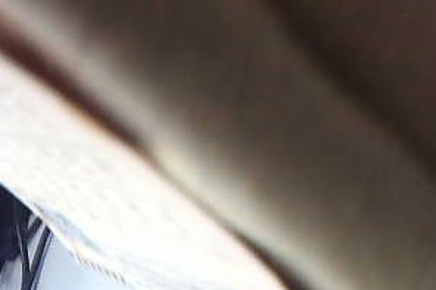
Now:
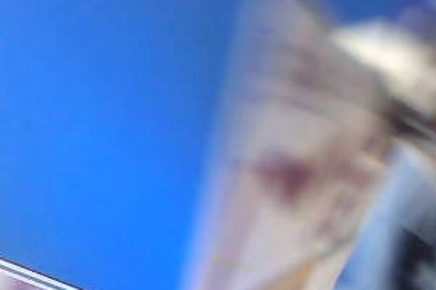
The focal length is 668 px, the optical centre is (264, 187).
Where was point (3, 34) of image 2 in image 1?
out of view
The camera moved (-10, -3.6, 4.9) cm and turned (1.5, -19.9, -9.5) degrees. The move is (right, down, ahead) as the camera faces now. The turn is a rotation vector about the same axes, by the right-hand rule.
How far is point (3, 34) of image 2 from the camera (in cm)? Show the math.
Match in image 1: out of view, so can't triangulate
Estimated depth ~ 45.4 cm
